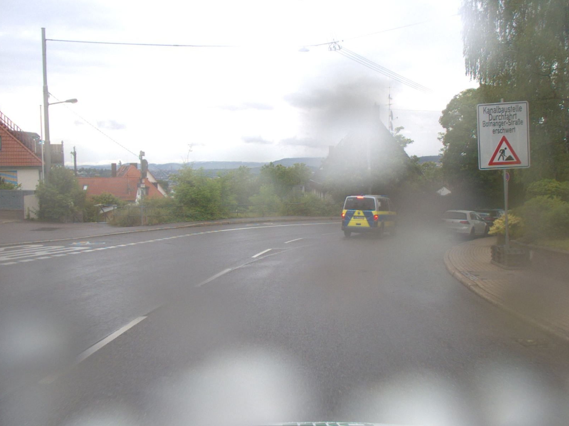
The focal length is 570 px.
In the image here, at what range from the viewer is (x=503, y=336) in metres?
7.16

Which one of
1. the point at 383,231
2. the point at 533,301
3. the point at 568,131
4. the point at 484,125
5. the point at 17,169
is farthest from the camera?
the point at 17,169

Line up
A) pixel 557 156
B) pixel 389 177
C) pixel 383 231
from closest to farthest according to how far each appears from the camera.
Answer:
pixel 383 231
pixel 557 156
pixel 389 177

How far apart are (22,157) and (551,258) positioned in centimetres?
4928

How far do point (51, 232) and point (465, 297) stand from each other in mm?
20677

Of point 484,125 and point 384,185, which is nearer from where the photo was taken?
point 484,125

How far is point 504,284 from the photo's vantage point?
1132 cm

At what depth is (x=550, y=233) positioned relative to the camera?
14.9m

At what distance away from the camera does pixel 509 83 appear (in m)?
34.1

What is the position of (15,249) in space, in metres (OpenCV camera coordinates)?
(-8.24, 1.08, 17.78)

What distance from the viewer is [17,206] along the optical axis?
1435 inches

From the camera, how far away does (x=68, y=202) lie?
31.8 metres

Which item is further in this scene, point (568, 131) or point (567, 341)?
point (568, 131)

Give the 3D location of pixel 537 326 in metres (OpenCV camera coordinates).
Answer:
(3.43, 1.47, 7.71)

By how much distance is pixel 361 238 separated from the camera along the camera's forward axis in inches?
1078

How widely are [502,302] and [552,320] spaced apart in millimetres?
1766

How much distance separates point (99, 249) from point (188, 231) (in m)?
9.35

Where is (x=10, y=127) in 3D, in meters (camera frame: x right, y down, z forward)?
(-25.20, -7.49, 53.39)

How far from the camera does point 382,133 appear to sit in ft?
161

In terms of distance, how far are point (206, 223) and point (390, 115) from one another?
29108 mm

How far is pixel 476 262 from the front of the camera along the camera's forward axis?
16068 mm

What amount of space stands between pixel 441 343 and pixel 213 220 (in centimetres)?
2684

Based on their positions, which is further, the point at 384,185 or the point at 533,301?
the point at 384,185
